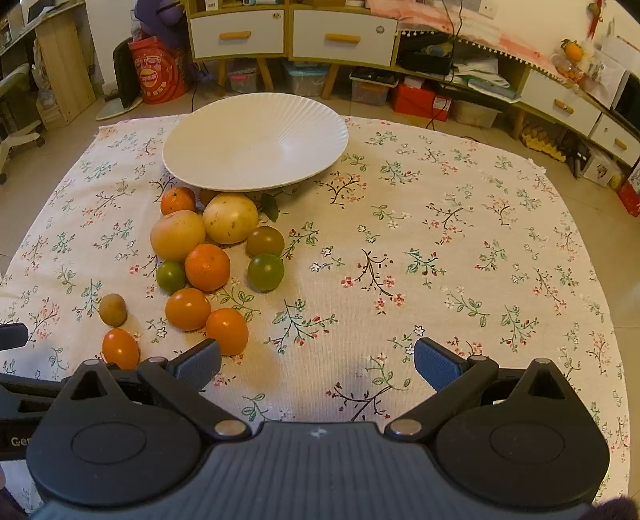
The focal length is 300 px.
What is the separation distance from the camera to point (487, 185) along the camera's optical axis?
1.077 ft

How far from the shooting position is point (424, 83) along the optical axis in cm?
93.4

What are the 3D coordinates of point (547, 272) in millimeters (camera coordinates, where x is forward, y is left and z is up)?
(260, -258, 0)

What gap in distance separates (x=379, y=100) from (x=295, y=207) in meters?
1.00

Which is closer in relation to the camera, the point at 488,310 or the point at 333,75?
the point at 488,310

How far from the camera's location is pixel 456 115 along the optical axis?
1.01 metres

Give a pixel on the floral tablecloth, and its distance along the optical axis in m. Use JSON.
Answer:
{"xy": [440, 248], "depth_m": 0.268}

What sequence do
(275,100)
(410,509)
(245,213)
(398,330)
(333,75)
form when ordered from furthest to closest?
(333,75) → (275,100) → (245,213) → (398,330) → (410,509)

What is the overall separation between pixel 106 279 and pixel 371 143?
0.35 m

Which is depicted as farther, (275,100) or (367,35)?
(367,35)

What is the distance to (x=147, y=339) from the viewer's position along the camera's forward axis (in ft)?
0.69

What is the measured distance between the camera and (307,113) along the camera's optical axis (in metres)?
0.34

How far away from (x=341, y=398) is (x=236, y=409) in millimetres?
74

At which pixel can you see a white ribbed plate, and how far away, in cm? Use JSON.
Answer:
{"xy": [256, 140], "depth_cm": 34.3}

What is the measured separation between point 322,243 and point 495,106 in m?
1.18

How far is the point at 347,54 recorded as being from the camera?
85.2cm

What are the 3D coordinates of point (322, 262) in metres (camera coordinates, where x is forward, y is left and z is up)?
(0.250, -0.004, 0.008)

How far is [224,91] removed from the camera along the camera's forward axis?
1041 millimetres

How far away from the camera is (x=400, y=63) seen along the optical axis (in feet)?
2.80
